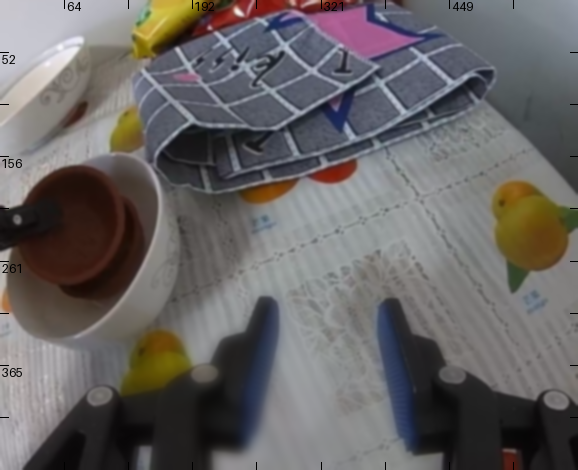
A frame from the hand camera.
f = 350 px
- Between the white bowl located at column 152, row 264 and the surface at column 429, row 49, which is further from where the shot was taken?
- Looks like the surface at column 429, row 49.
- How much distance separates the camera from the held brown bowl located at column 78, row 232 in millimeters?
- Estimated at 182 millimetres.
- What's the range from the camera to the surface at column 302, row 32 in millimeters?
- Roughly 272 millimetres from the viewpoint.
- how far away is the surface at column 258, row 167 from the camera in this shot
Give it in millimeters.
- I'd say 223 millimetres.
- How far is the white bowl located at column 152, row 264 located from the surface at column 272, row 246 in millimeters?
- roughly 78 millimetres
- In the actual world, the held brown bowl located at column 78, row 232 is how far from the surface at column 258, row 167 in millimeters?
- Somewhere around 121 millimetres.
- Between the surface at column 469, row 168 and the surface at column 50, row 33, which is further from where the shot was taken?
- It would be the surface at column 50, row 33.
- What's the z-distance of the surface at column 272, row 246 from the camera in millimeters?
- About 215 millimetres from the camera.
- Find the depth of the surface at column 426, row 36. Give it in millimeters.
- Estimated at 244 millimetres.
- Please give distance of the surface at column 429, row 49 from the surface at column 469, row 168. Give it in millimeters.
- 100 millimetres or so.
